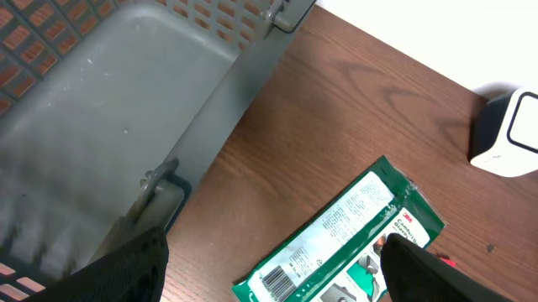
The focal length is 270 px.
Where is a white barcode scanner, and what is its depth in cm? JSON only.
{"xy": [505, 139], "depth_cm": 40.9}
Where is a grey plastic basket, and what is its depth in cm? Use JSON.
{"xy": [133, 75], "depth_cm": 38.2}
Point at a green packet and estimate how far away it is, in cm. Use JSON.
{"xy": [322, 268], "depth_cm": 35.7}
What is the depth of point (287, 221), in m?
0.382
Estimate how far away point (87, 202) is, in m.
0.332
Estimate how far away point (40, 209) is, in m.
0.321
